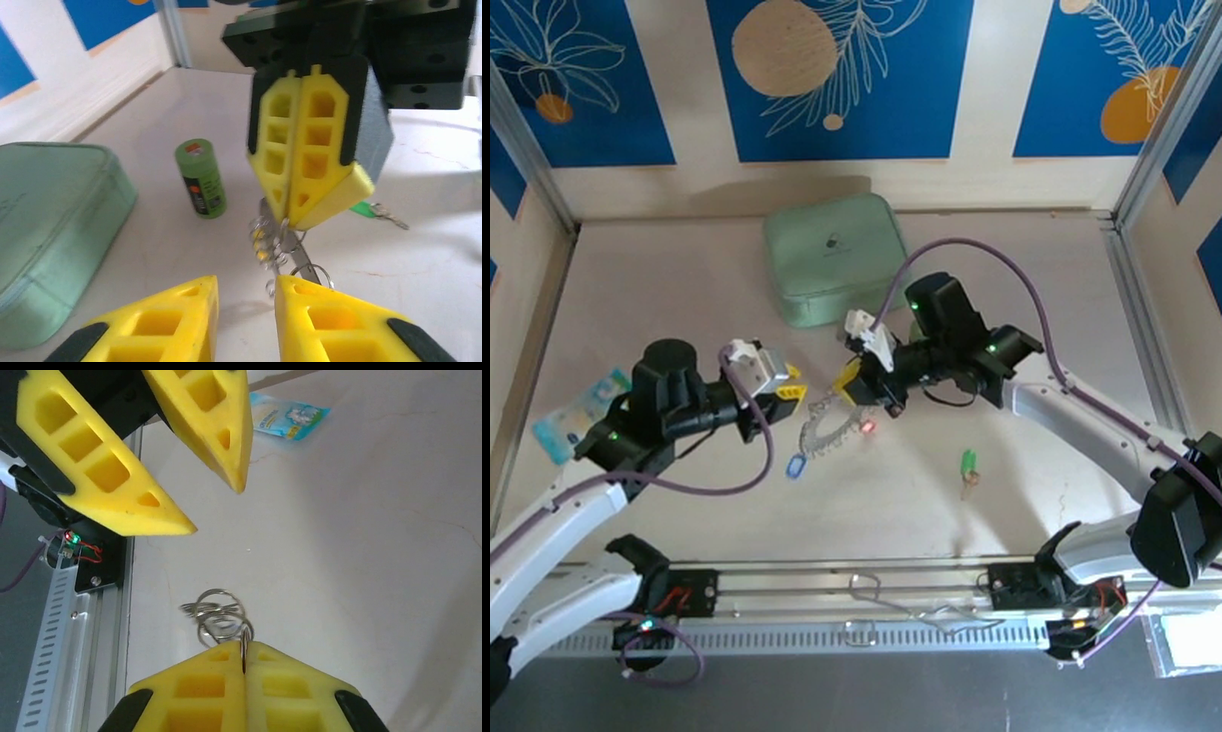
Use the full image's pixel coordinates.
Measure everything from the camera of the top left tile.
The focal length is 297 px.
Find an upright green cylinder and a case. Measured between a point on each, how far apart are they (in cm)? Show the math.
Upright green cylinder: pixel (200, 178), depth ≈ 36.8 cm
Case: pixel (53, 218), depth ≈ 33.9 cm
Gap in the image plane ≈ 17.3 cm
Depth gap = 36.8 - 33.9 = 2.9 cm
Straight-line distance = sqrt(gap in the image plane^2 + depth gap^2) = sqrt(17.3^2 + 2.9^2) = 17.5 cm
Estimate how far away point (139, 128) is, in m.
0.62
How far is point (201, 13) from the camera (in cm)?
76.6
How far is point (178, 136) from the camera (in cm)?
58.1
